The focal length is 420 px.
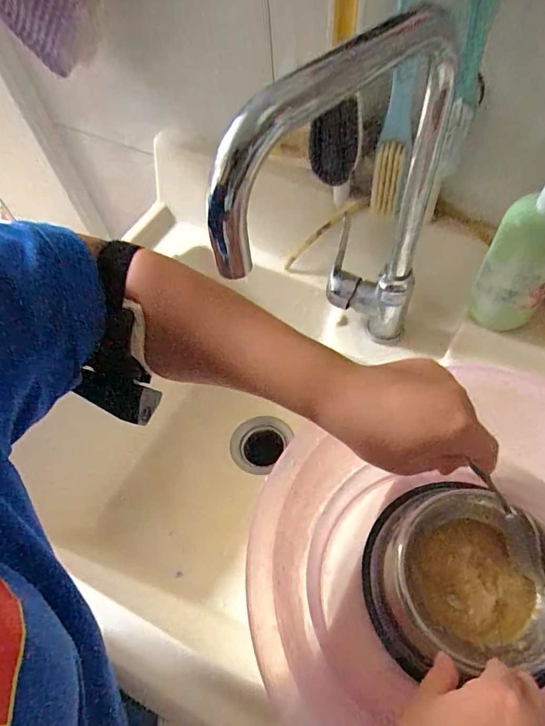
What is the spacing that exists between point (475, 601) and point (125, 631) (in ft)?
1.02

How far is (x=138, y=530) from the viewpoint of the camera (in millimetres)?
645

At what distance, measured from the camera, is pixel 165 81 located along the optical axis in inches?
29.16

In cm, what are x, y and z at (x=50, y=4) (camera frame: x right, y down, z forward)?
(-24.3, -38.7, 56.3)

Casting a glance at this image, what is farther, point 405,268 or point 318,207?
point 318,207

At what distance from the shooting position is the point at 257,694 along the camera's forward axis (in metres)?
0.33

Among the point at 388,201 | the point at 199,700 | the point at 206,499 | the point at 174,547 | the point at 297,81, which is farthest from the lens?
the point at 206,499

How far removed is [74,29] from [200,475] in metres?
0.62

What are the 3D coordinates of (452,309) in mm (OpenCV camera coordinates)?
(243, -65, 570)

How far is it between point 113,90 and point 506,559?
2.667 ft

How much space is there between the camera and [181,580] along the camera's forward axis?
0.59 m

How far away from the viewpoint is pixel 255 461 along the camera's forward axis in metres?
0.72

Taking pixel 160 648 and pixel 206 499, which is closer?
pixel 160 648

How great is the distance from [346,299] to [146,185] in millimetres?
552

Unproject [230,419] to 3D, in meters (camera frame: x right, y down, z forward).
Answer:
(-0.073, 0.107, 0.749)

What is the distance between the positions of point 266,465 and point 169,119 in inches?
24.55

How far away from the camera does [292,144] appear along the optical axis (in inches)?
19.51

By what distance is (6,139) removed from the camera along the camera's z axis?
32.45 inches

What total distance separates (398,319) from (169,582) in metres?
0.49

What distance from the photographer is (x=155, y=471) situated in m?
0.72

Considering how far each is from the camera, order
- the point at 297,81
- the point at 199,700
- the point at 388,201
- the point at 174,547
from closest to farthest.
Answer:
the point at 297,81 < the point at 199,700 < the point at 388,201 < the point at 174,547

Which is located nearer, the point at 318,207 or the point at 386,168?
the point at 386,168

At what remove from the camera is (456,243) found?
53.1 centimetres
